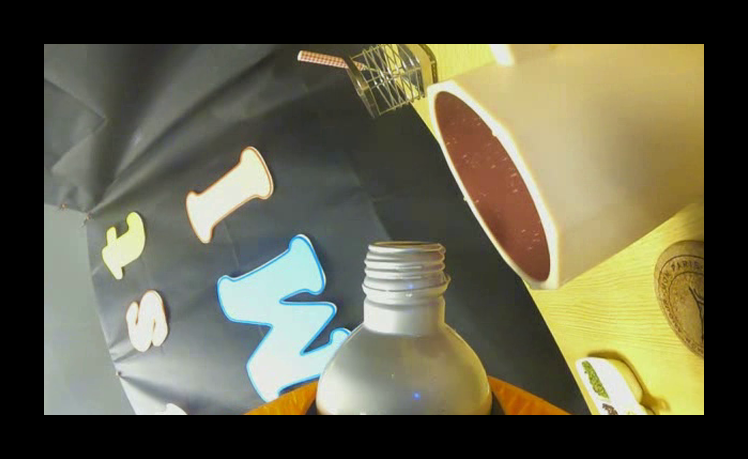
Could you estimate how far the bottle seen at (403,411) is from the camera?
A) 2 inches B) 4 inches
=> B
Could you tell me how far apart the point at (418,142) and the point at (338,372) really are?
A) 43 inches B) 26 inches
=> B
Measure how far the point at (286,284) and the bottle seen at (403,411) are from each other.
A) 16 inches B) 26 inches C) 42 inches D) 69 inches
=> B
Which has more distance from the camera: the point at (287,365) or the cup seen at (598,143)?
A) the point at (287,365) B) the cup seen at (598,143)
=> A
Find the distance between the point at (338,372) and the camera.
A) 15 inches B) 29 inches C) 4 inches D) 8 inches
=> C
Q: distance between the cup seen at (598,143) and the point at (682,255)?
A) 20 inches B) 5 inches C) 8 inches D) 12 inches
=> B
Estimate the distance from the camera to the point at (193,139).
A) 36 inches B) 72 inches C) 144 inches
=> A
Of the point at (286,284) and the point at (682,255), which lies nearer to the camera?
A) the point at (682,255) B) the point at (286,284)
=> A
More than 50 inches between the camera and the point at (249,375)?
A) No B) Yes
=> A
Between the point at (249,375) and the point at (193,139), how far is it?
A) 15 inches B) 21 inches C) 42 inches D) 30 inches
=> D
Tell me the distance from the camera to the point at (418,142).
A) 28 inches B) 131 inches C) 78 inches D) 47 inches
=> A
